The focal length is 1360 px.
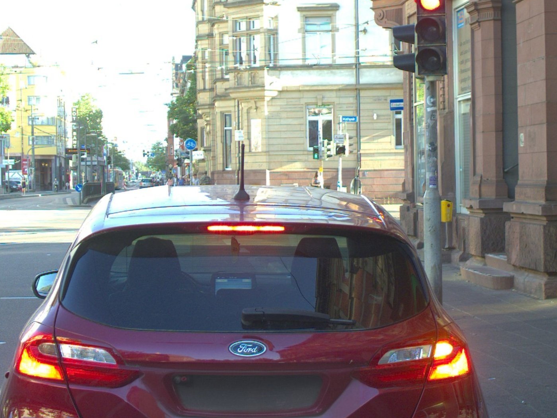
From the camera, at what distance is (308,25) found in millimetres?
62617

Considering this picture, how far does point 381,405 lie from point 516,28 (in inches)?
541

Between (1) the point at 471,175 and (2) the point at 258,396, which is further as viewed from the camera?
(1) the point at 471,175

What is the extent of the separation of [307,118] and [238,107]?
7.40 metres

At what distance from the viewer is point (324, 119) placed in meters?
63.1

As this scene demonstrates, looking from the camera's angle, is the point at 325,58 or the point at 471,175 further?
the point at 325,58

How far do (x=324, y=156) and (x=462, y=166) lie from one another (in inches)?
1689

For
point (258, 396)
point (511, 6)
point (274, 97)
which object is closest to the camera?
point (258, 396)

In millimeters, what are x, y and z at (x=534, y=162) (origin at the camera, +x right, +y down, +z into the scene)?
(2909, -522, 15518)

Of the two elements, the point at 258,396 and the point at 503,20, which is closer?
the point at 258,396

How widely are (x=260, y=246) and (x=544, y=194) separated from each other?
11.0 meters

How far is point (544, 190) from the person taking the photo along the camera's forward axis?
15.1m

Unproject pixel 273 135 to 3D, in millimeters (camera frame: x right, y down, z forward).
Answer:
(-238, -3407, 62985)

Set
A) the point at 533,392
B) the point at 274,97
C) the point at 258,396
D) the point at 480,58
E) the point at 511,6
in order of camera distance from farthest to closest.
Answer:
the point at 274,97 → the point at 480,58 → the point at 511,6 → the point at 533,392 → the point at 258,396

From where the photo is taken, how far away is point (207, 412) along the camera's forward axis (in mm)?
4131

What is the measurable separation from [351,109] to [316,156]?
2675 mm

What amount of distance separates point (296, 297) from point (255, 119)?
195 feet

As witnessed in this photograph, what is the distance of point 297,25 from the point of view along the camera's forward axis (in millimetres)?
62651

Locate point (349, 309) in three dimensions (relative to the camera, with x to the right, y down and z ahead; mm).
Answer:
(229, 324, 4421)

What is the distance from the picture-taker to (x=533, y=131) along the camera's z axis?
15547 millimetres

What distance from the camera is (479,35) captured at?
19093 mm

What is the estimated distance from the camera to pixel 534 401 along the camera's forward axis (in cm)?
872

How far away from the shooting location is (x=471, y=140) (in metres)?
19.8
